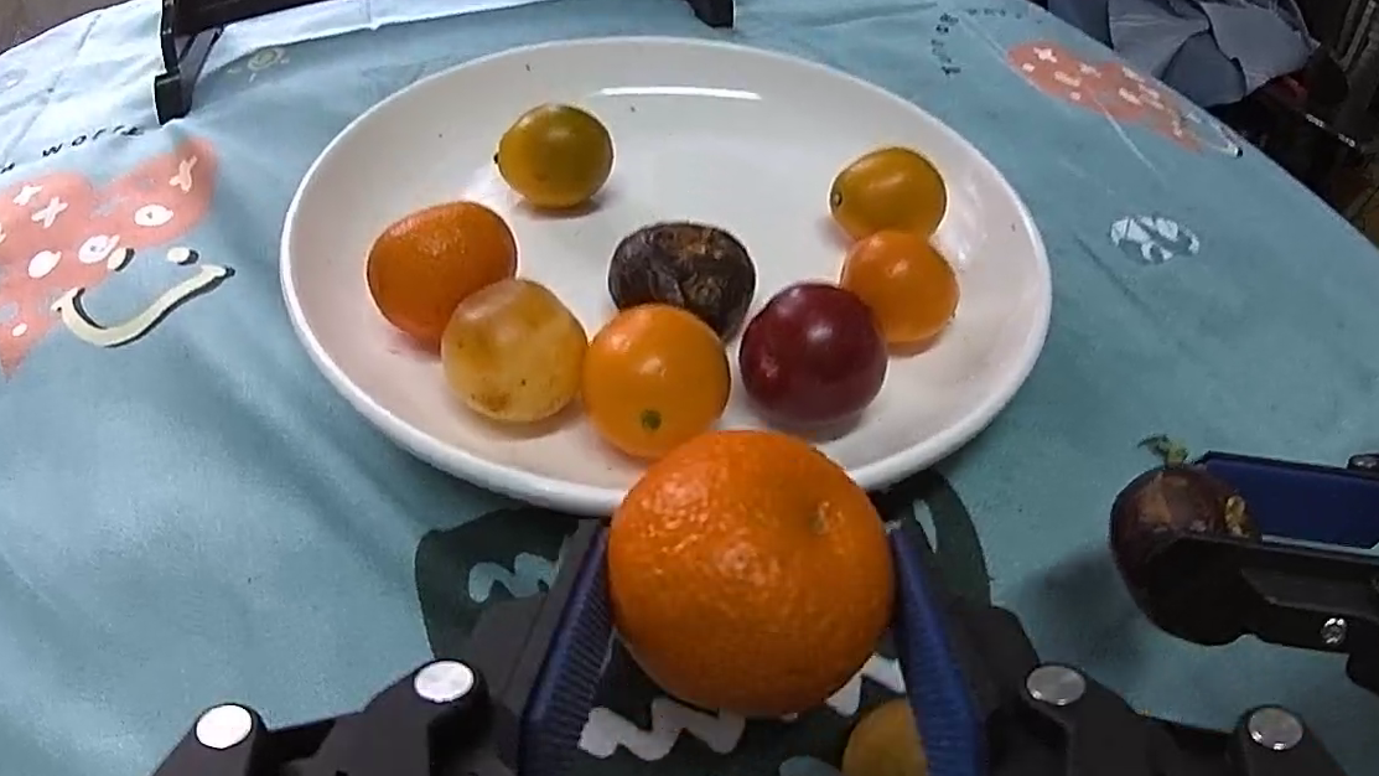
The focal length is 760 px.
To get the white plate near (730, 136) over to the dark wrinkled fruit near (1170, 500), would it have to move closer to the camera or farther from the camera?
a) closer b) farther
a
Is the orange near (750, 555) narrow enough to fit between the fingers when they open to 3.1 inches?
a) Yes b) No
a
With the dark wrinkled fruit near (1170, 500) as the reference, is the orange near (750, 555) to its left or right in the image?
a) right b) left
b
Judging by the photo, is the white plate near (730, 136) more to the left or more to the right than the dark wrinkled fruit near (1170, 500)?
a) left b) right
a
